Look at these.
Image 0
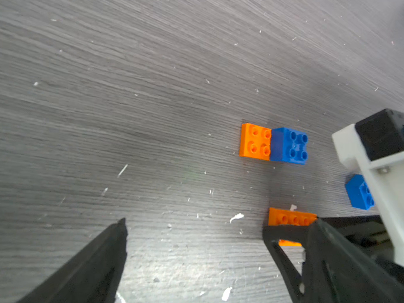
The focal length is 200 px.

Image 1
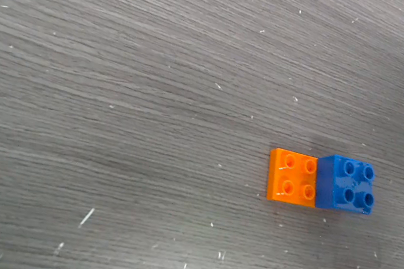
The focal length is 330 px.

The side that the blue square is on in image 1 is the right.
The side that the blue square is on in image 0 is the right.
